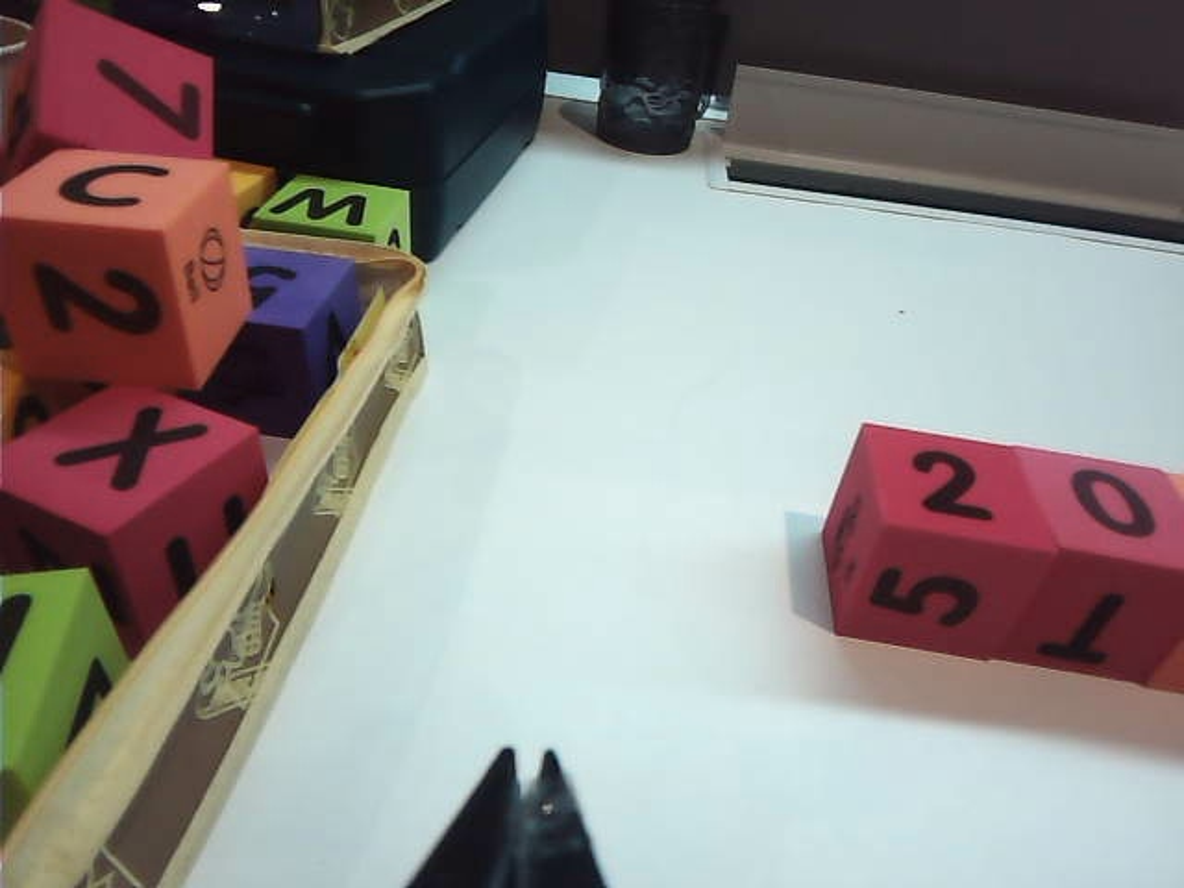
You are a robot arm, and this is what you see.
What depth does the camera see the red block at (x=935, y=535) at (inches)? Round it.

10 in

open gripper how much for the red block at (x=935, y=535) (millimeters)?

74 mm

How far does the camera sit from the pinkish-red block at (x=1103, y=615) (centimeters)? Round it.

26 cm

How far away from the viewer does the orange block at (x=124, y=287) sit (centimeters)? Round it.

23 cm

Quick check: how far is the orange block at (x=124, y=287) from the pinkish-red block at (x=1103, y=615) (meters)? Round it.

0.30 m

